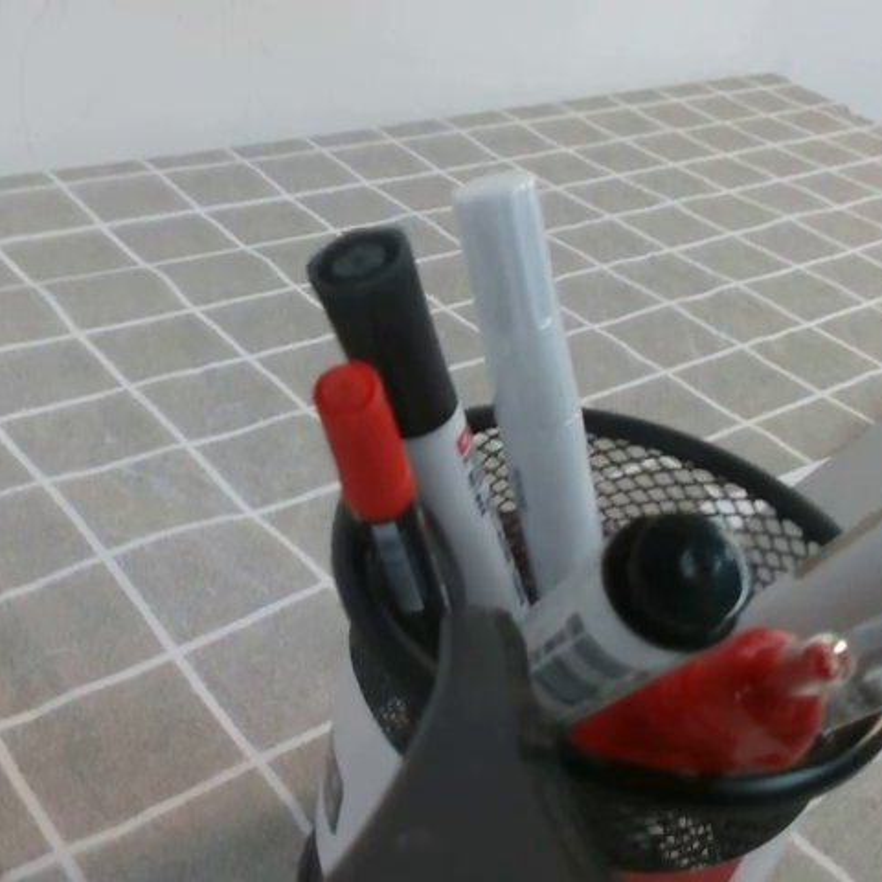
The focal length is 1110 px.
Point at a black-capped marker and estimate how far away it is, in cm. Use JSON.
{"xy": [673, 579], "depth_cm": 11.3}
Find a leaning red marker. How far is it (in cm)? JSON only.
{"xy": [691, 706], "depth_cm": 13.0}
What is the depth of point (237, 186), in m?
0.530
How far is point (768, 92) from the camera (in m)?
0.770
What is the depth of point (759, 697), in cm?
12.3
